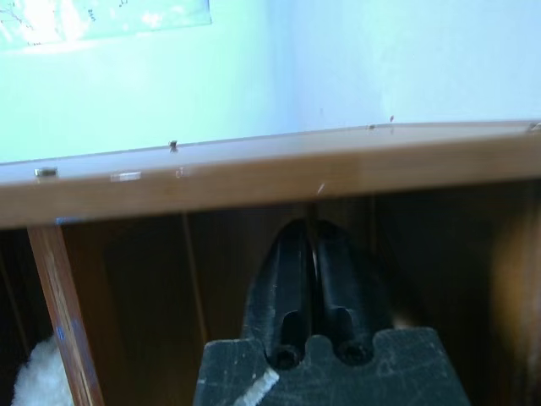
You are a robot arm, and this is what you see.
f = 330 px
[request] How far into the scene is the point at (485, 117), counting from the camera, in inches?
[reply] 4.1 in.
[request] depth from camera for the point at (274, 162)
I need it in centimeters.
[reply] About 7.3 cm.
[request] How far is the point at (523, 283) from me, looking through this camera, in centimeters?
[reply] 9.4 cm or so.
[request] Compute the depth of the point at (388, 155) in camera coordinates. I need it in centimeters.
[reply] It's roughly 7.1 cm from the lens.
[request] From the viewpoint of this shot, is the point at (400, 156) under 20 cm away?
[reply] yes
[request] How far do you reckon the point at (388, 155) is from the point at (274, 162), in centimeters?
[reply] 2.5 cm or so.
